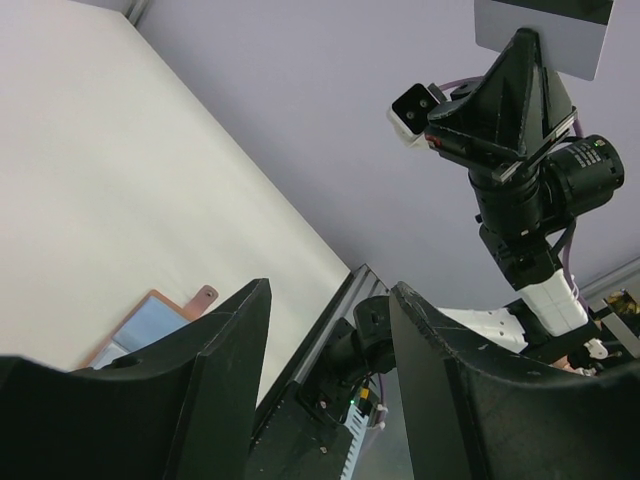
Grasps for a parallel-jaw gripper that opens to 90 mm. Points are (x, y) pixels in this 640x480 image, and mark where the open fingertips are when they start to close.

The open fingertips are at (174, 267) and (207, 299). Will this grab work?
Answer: No

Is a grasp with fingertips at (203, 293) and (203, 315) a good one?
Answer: Yes

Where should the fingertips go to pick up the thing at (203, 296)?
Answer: [[182, 286], [214, 319]]

